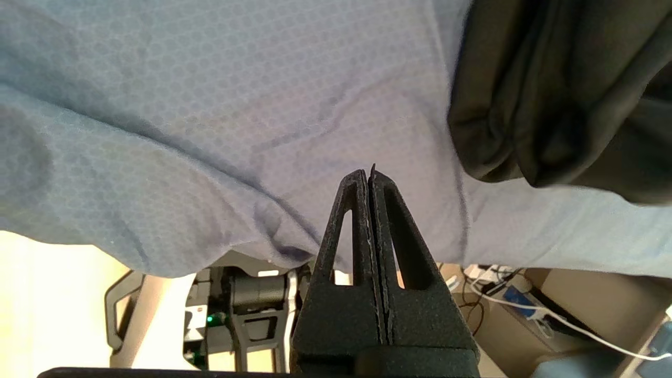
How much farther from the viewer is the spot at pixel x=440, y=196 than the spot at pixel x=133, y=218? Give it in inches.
5
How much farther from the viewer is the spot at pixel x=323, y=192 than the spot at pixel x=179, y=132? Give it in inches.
3
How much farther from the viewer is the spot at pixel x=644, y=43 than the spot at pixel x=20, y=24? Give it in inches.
1
